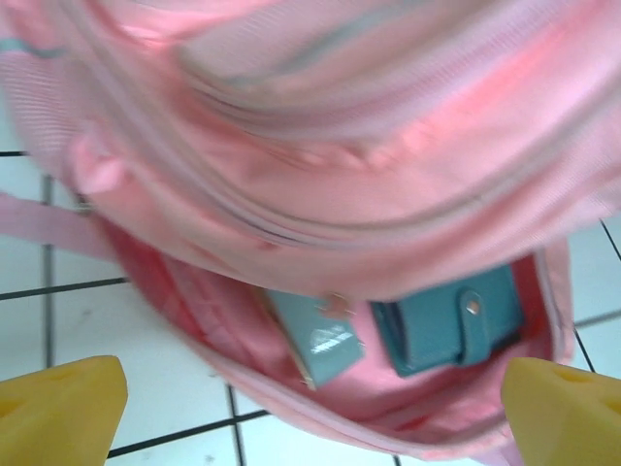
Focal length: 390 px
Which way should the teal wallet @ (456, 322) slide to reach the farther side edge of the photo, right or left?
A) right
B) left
B) left
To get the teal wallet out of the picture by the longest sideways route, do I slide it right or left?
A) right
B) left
B) left
